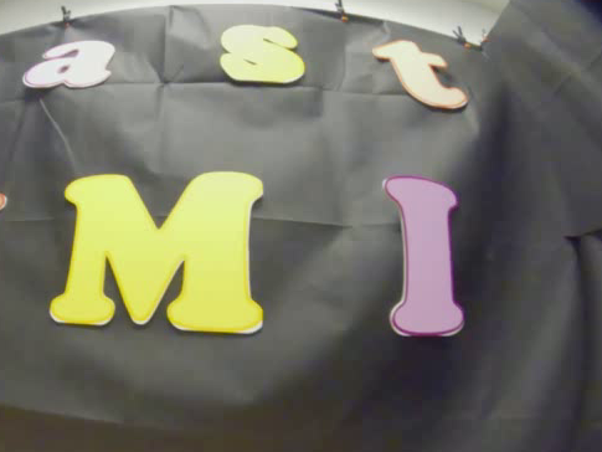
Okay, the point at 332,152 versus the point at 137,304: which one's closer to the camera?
the point at 137,304
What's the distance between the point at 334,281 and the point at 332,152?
roughly 30.2 centimetres
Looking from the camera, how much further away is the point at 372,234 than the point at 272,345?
roughly 9.5 centimetres
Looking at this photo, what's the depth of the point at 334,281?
roughly 64.2 centimetres
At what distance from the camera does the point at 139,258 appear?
roughly 63.2 centimetres
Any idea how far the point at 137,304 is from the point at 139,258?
roughly 9.3 centimetres
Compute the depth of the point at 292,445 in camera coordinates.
roughly 53.6 centimetres
